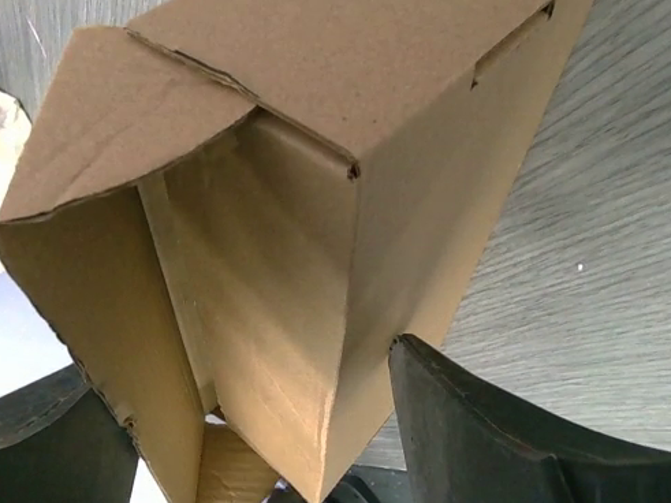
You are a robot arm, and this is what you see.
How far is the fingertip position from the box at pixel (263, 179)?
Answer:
About 6.9 cm.
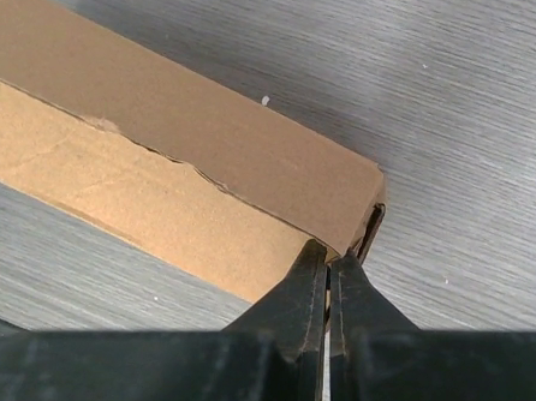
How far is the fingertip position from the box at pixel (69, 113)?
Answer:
About 9.5 cm.
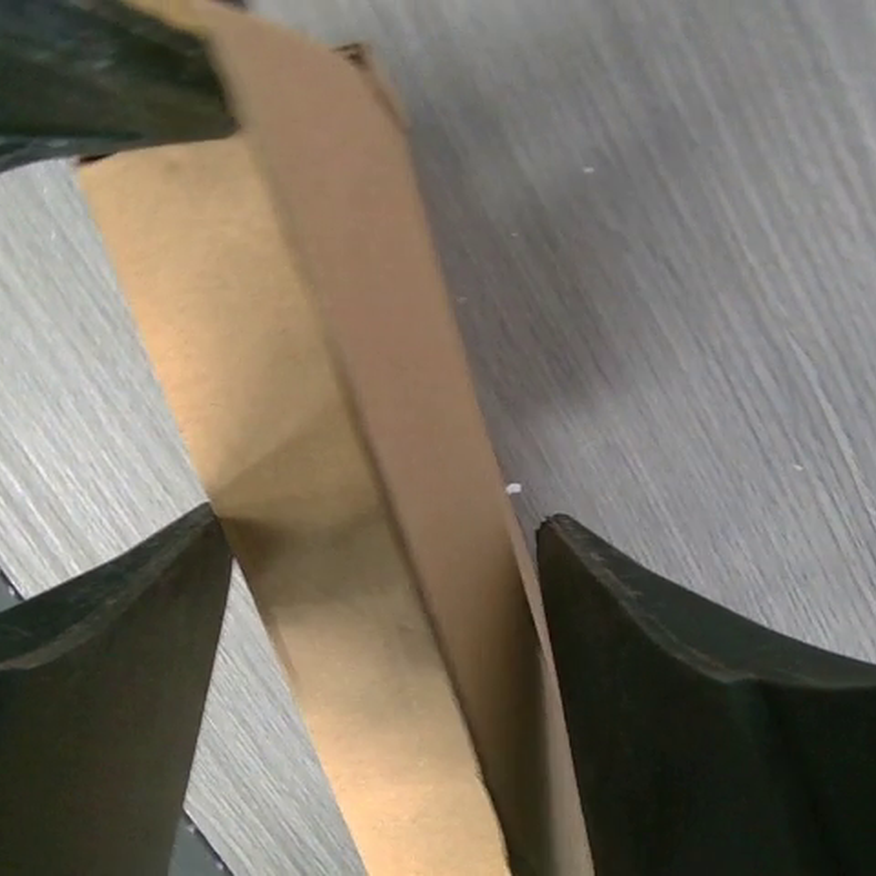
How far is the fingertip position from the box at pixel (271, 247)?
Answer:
About 6.3 cm.
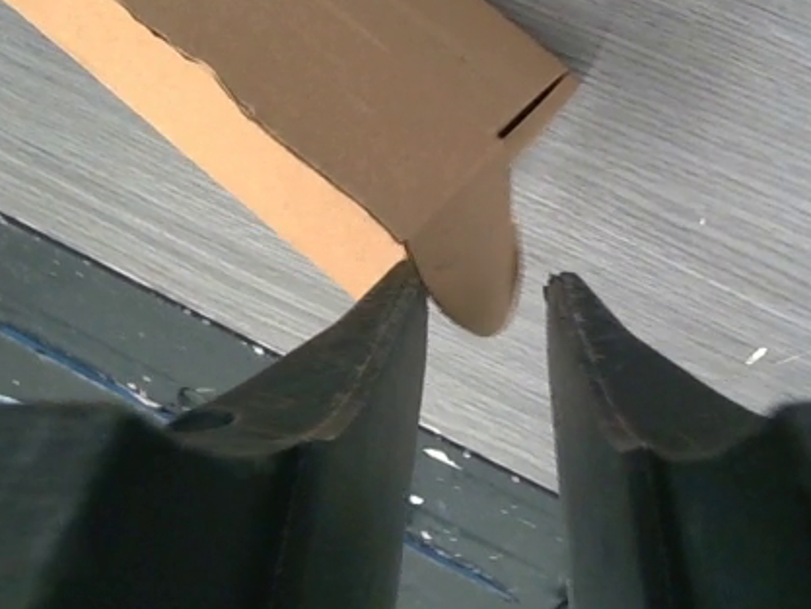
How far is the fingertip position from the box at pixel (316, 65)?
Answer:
About 6.6 cm.
